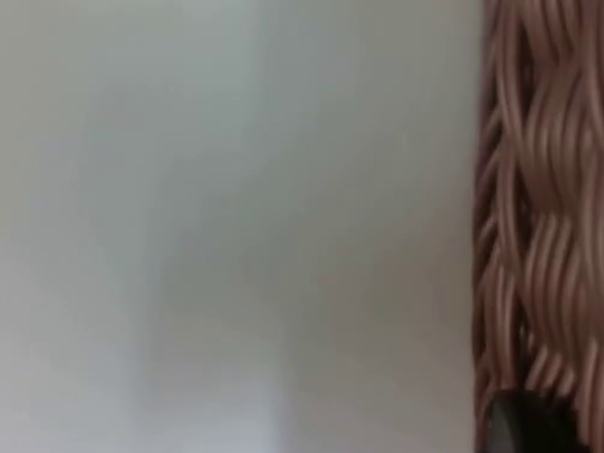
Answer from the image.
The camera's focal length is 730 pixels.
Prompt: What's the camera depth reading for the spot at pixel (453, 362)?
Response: 159 millimetres

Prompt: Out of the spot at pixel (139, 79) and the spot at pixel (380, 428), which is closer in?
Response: the spot at pixel (139, 79)

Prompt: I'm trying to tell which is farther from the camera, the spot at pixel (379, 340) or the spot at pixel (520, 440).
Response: the spot at pixel (379, 340)

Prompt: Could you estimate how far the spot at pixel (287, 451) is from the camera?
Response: 148 millimetres

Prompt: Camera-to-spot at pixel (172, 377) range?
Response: 138 millimetres

